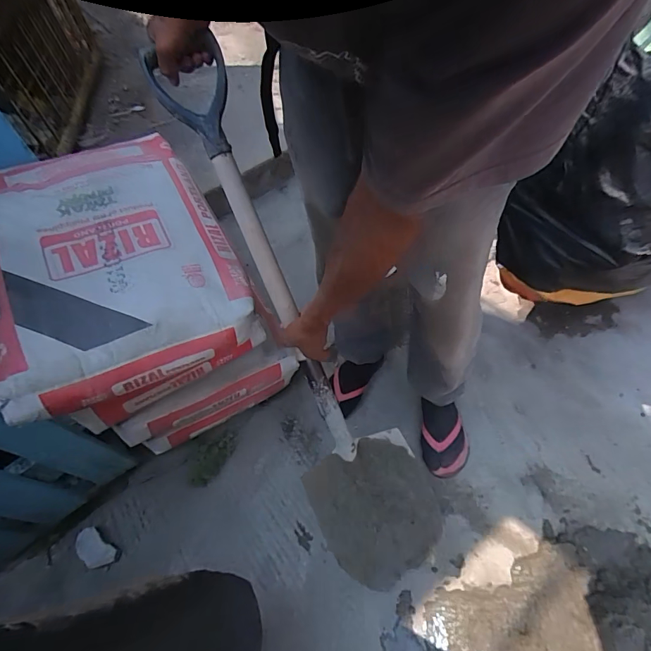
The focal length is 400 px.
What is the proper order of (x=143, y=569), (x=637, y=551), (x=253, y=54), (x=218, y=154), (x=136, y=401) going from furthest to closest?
(x=253, y=54) > (x=143, y=569) > (x=637, y=551) > (x=136, y=401) > (x=218, y=154)

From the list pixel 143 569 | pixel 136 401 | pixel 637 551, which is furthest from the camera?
pixel 143 569

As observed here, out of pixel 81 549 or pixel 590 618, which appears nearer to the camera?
pixel 590 618

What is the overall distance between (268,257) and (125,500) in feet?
2.689

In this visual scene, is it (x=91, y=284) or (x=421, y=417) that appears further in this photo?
(x=421, y=417)

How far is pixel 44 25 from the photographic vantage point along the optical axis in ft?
4.966

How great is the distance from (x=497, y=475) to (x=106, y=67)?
2.364 meters

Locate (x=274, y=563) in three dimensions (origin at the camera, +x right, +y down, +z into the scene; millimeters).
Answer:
(-116, 540, 911)

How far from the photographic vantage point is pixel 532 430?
101.8cm

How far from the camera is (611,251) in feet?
2.236

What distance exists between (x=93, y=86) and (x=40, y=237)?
1531 mm

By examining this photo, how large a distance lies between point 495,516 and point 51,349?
0.949 metres

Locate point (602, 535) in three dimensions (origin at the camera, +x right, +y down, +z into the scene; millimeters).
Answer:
(597, 453, 864)

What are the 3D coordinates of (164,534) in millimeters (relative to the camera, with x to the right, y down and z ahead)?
(-394, 512, 983)

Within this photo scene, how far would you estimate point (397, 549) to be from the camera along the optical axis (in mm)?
781

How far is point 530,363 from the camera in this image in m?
1.113

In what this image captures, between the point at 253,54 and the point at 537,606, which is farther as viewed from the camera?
the point at 253,54

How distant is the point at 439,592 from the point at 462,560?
82mm

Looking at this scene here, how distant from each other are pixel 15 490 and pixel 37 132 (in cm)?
117.5

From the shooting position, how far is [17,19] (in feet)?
4.463

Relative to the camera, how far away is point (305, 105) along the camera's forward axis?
1.814 feet

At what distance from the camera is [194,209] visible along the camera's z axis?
0.834 m

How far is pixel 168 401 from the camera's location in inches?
32.56
